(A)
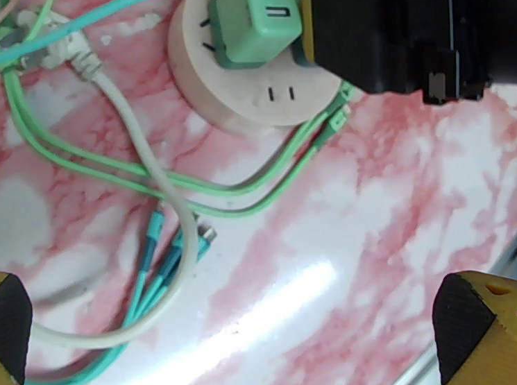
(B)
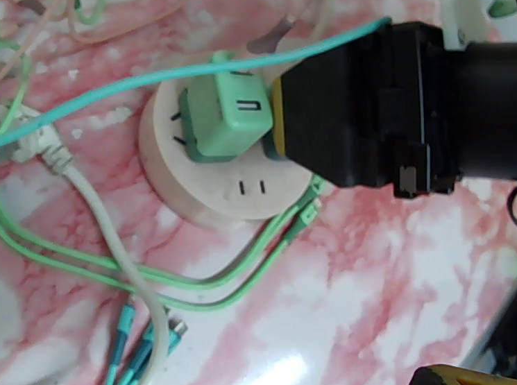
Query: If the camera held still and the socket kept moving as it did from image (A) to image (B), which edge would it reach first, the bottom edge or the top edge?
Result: the bottom edge
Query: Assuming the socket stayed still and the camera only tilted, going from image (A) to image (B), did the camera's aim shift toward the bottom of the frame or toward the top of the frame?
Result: toward the top of the frame
